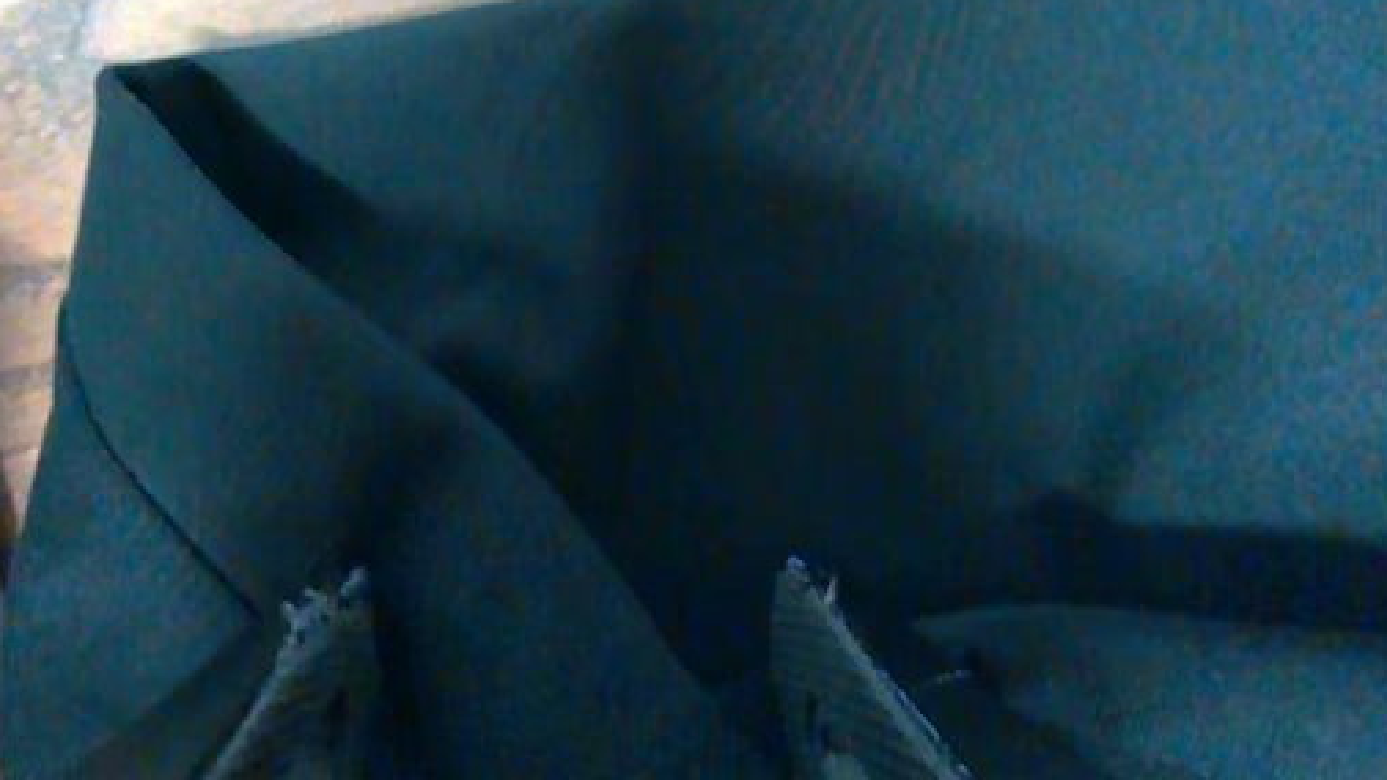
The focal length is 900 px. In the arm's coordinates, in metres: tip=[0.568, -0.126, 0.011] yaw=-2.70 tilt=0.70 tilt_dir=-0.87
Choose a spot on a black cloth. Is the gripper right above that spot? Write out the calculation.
Black cloth: at (883, 256)
Spot straight below the gripper: (580, 594)
Error right in the image ≈ 0.036 m
Error up in the image ≈ 0.038 m
Image right, in the arm's axes = (cos(yaw), sin(yaw)) = (cos(-2.70), sin(-2.70)) = (-0.904, -0.427)
Image up, in the arm's axes = (-sin(yaw), cos(yaw)) = (0.427, -0.904)
Move = error right × image right + error up × image up = 0.036 × (-0.904, -0.427) + 0.038 × (0.427, -0.904) = (-0.016, -0.050) m
Target = tip + move = (0.568, -0.126) + (-0.016, -0.050) = (0.552, -0.176) m
Length of the move = √((-0.016)² + (-0.050)²) = 0.052 m
Lined up (within 0.02 m)? 0.052 ≥ 0.02, so no
